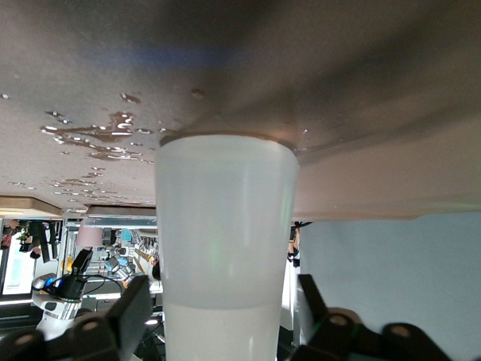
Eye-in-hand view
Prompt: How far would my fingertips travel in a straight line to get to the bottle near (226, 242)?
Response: 53 mm

